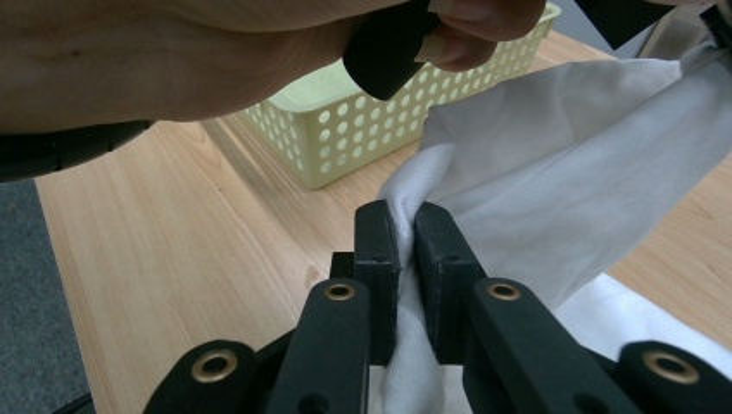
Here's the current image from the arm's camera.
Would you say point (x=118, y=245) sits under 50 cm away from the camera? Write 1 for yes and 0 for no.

1

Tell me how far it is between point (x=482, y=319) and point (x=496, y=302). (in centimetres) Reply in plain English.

The estimated distance from point (x=496, y=302) to point (x=482, y=319) is 0.4 cm.

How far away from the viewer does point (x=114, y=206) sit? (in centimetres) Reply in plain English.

From the lens, point (x=114, y=206) is about 28.6 cm away.

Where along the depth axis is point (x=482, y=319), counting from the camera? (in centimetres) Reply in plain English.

The distance from the camera to point (x=482, y=319) is 6.4 cm.

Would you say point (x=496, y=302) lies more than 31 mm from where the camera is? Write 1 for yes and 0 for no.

1

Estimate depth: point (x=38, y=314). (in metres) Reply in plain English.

Measured from the camera, point (x=38, y=314) is 0.864 m away.

